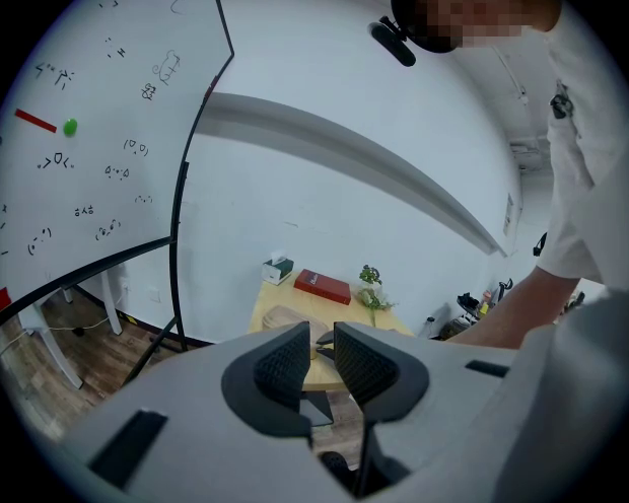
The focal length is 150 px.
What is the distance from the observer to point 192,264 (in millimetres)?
708

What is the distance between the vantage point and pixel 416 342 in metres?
0.066

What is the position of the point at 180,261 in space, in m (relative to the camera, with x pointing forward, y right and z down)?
(0.688, -0.737, 0.054)

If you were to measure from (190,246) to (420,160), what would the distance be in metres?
1.310

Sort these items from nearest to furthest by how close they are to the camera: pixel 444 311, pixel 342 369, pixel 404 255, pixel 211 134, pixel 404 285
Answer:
pixel 342 369 → pixel 211 134 → pixel 404 255 → pixel 404 285 → pixel 444 311

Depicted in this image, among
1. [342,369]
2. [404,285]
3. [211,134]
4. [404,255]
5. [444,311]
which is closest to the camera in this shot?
[342,369]

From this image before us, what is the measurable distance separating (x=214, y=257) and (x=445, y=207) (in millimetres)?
1631

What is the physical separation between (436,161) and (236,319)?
1.542 meters

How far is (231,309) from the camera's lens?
82.6 cm

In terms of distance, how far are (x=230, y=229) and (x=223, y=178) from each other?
252 mm

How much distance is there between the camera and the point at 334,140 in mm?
680

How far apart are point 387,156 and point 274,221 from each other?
67.2cm

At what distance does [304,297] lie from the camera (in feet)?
1.928

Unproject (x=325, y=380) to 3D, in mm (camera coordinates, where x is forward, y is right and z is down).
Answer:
(271, 21, 278)

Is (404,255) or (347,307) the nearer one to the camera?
(347,307)

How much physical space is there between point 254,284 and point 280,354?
2.659ft

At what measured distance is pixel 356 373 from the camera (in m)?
0.079

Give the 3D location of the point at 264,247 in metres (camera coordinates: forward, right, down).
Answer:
(0.770, -0.259, -0.018)

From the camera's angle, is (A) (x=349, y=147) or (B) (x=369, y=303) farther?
(A) (x=349, y=147)

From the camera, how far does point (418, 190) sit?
0.866m

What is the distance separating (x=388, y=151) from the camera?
0.623 meters

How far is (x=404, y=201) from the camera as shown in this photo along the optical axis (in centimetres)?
86.6

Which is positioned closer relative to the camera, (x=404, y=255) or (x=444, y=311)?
(x=404, y=255)
